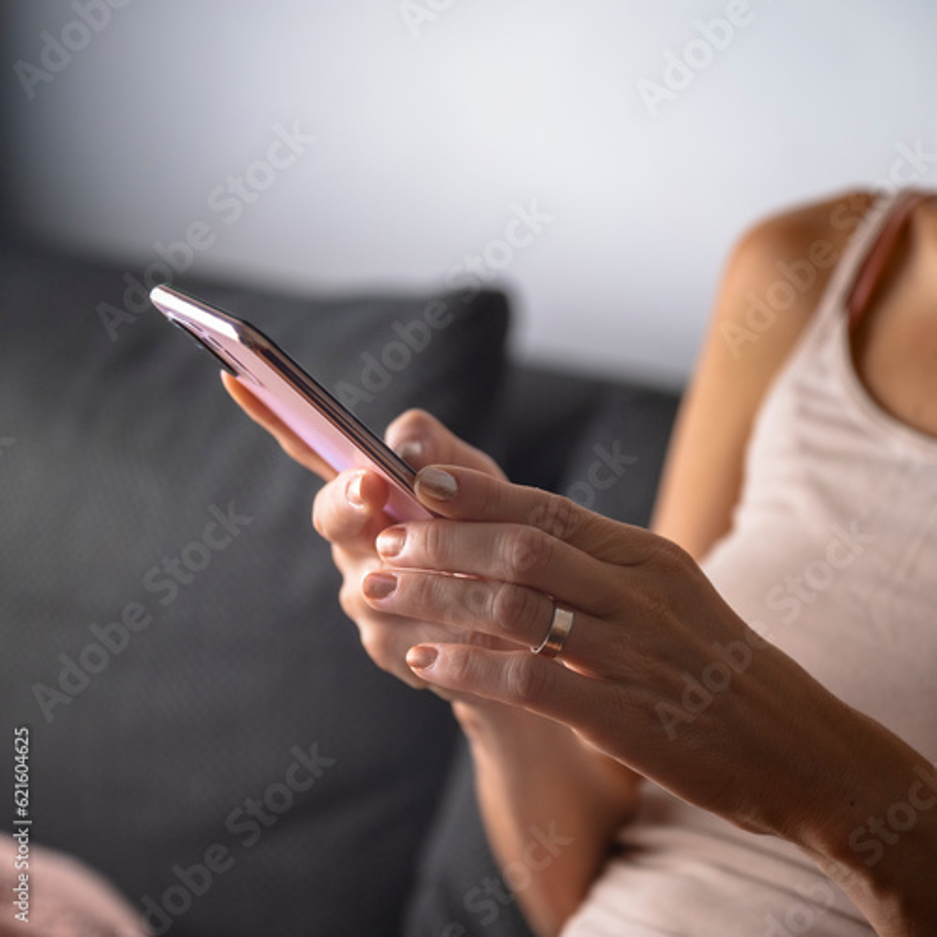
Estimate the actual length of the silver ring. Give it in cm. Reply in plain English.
1.7 centimeters.
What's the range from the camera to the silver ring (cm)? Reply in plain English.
Roughly 52.8 centimeters.
